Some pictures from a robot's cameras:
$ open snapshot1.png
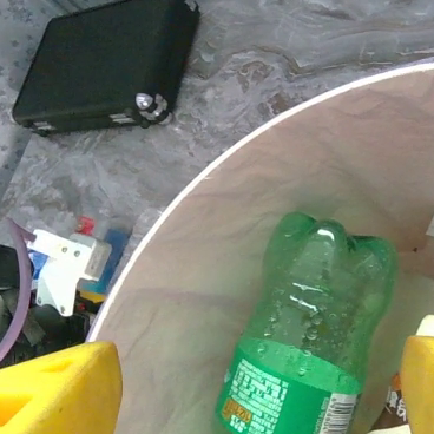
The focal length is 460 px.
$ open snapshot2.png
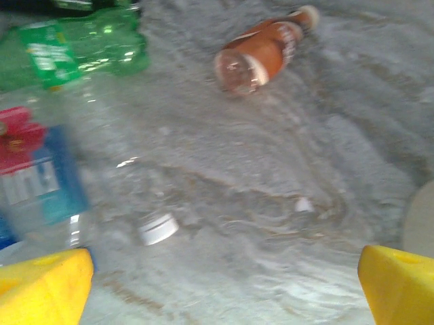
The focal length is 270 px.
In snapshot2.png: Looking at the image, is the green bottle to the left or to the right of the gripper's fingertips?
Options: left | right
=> left
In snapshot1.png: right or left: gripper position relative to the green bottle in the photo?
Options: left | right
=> left
